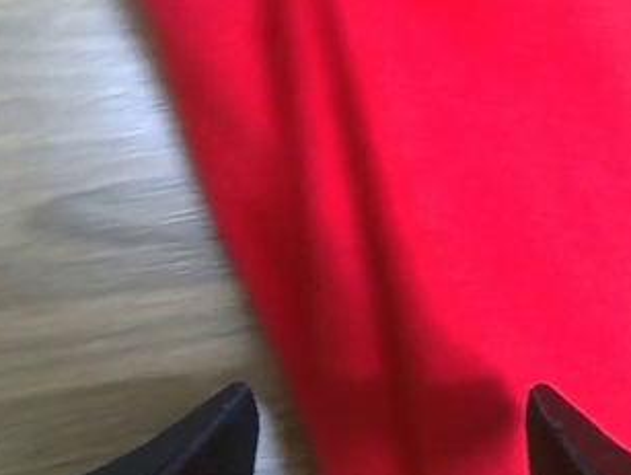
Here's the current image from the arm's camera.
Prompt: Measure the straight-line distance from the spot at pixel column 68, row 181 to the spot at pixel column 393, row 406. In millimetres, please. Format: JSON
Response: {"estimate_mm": 71}

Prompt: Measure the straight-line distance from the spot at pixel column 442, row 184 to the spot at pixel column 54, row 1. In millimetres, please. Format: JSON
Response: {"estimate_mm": 71}

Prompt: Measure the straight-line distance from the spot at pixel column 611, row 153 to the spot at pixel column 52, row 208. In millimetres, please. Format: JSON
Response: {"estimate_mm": 111}

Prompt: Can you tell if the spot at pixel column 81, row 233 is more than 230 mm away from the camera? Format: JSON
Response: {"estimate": false}

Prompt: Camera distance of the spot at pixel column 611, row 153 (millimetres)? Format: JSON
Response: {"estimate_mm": 169}

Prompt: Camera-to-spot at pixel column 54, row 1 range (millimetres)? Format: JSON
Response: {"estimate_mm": 137}

